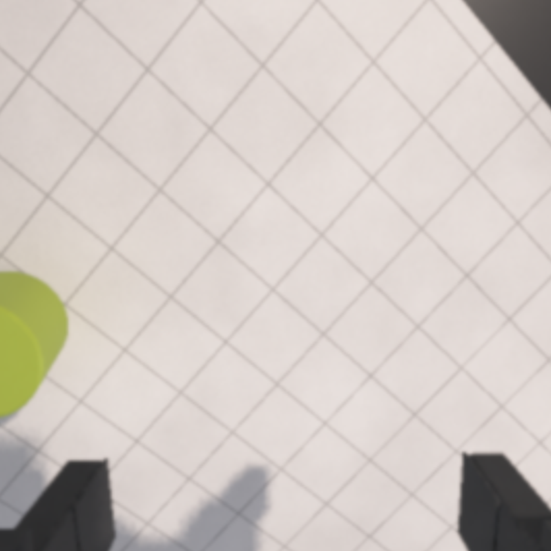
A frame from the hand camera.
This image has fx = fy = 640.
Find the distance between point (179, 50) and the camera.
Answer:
19.3 cm.
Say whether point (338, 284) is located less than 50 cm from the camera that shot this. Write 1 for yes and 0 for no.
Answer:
1
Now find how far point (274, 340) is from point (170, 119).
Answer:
7.5 cm.
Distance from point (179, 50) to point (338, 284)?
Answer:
8.4 cm.
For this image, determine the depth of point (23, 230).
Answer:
19.6 cm.
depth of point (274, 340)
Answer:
21.3 cm.
